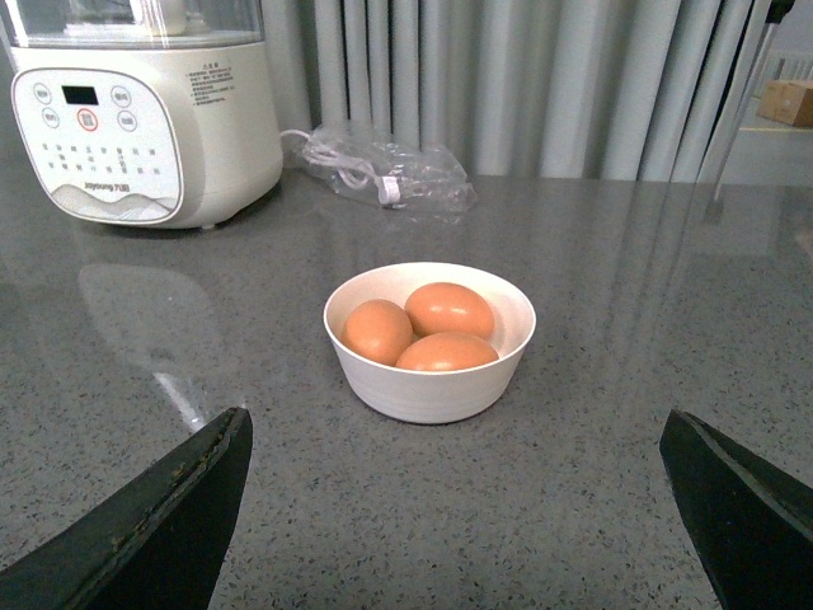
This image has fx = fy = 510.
Distance from the jaw tips to the brown egg at (441, 350) along the approach axis, in inches?
5.4 in
What's the remaining forward stroke to the white bowl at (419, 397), in inches?
4.7 in
